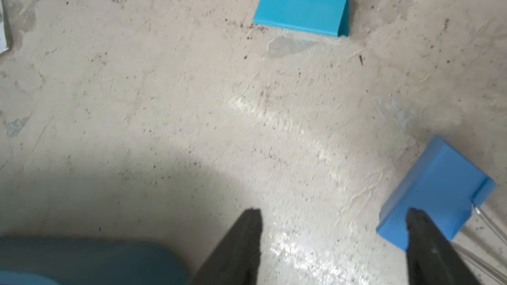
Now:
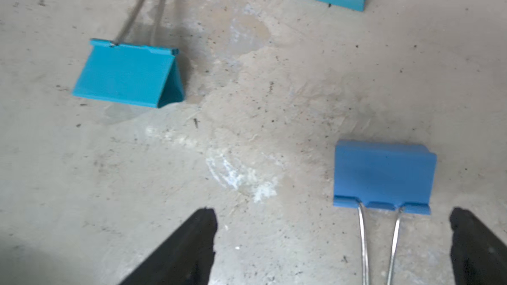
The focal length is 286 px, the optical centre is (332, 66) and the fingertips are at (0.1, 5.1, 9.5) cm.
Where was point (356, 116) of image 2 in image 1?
out of view
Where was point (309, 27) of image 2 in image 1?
out of view
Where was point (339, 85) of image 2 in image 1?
out of view
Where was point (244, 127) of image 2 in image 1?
[414, 67]
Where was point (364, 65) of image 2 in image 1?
out of view
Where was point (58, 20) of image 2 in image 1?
out of view
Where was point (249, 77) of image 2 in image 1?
[420, 13]
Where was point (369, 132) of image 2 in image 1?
out of view
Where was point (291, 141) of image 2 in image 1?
[470, 84]
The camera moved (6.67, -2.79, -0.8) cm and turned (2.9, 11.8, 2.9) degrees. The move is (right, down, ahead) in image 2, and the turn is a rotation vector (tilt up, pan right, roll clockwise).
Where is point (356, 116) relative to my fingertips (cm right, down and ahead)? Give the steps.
Match in image 1: out of view, so can't triangulate
Estimated depth: about 17.2 cm
Right of the camera: about 1.4 cm
Down from the camera: about 2.8 cm
From the fingertips = (right, down, depth) - fingertips = (1.4, 2.8, 17.2) - (0.1, 5.1, 9.5) = (1.3, -2.3, 7.7) cm
Between the fingers? no
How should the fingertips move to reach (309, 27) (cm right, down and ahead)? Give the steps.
Match in image 1: out of view, so can't triangulate
Estimated depth: about 18.3 cm
Right of the camera: about -1.5 cm
Down from the camera: about -2.3 cm
From the fingertips = (right, down, depth) - fingertips = (-1.5, -2.3, 18.3) - (0.1, 5.1, 9.5) = (-1.6, -7.4, 8.8) cm
Between the fingers? no
